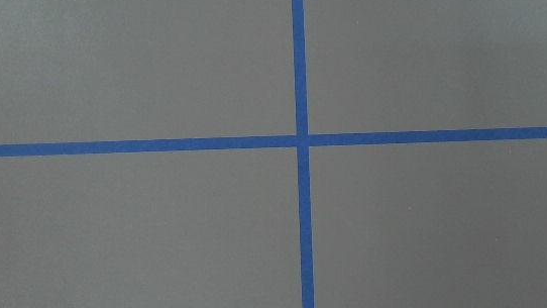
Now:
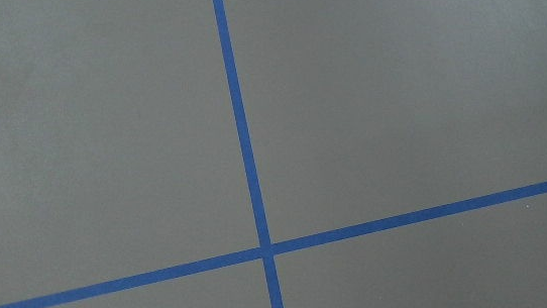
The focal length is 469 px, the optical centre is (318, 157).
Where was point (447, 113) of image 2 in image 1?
[520, 32]
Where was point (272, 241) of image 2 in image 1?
[310, 132]
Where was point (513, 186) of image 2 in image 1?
out of view
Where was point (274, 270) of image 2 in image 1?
[306, 161]
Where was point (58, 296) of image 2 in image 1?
[82, 145]
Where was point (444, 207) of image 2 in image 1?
[494, 131]
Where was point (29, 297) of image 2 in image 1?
[53, 141]
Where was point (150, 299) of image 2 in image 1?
[177, 166]
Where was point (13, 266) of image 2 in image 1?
[39, 106]
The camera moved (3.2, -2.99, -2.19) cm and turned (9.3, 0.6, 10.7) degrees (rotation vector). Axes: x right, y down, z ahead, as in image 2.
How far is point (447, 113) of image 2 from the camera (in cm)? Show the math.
Match in image 1: (520, 32)
Lens distortion: small
With the camera's turn undone = (520, 32) rotated by (-9.3, -0.6, -10.7) degrees = (489, 78)
Parallax in x = 489 - 447 = 42 px
Pixels from centre = 489 - 318 = 171 px
Depth = (focal length * move right - pixels from centre * move ahead) / parallax = (469 * 3.2 - 171 * (-2.19)) / 42 = (1500.8 - (-374.49)) / 42 = 1875.29 / 42 = 44.6 cm
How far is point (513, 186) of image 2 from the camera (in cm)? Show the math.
Match in image 1: out of view, so can't triangulate
Depth ~ 43.6 cm
